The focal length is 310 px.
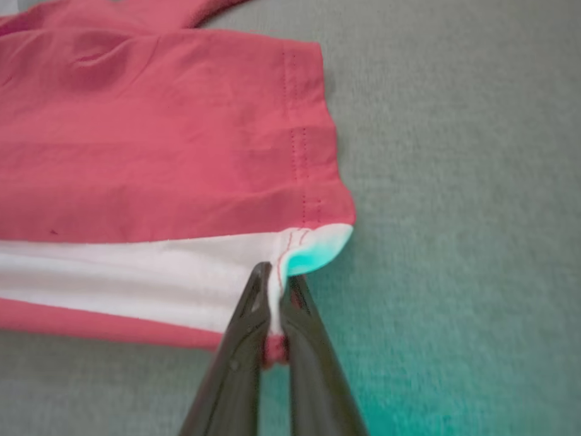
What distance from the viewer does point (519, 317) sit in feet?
0.352

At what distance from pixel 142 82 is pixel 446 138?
0.150 m

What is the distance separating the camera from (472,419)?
9.6 centimetres

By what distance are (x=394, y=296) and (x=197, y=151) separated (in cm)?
10.0

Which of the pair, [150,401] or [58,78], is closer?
[150,401]

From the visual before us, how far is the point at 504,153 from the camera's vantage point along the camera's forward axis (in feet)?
0.446

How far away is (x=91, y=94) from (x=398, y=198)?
0.163m

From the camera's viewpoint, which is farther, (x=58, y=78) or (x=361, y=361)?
(x=58, y=78)

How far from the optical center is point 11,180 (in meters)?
0.138

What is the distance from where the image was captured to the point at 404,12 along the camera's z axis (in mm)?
189

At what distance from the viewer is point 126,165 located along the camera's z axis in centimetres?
13.8

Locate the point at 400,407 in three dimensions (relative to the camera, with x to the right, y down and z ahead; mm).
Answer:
(34, 59, 99)

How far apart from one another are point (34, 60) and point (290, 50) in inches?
5.70

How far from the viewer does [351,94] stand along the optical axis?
157 millimetres

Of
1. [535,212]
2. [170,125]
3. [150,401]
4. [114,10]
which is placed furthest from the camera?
[114,10]

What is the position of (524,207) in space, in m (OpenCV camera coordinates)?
(0.090, -0.004, 0.124)

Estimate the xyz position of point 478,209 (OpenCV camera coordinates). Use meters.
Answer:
(0.072, -0.003, 0.125)

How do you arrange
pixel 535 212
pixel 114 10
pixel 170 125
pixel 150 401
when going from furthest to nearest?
pixel 114 10, pixel 170 125, pixel 535 212, pixel 150 401

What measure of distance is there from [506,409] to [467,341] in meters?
0.021

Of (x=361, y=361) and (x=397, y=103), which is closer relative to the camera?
(x=361, y=361)

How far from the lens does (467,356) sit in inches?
4.07

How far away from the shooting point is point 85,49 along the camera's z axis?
16.3cm

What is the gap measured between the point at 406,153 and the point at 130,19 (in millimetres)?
174
